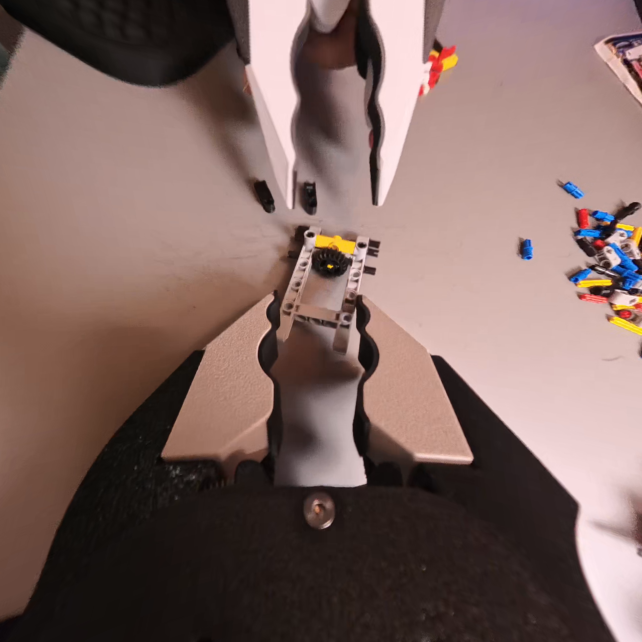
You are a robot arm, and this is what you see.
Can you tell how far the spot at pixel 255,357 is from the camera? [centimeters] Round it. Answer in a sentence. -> The estimated depth of the spot at pixel 255,357 from the camera is 9 centimeters.
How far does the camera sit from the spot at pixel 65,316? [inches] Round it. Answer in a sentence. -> The spot at pixel 65,316 lies at roughly 6 inches from the camera.
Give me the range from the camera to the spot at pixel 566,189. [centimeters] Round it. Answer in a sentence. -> In this image, the depth of the spot at pixel 566,189 is roughly 21 centimeters.
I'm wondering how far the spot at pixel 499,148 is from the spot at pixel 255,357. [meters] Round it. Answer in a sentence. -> The 3D distance between the spot at pixel 255,357 and the spot at pixel 499,148 comes to 0.26 meters.
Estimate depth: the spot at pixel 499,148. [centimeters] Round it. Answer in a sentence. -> The distance between the lens and the spot at pixel 499,148 is 22 centimeters.
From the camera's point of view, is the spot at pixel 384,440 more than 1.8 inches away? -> yes
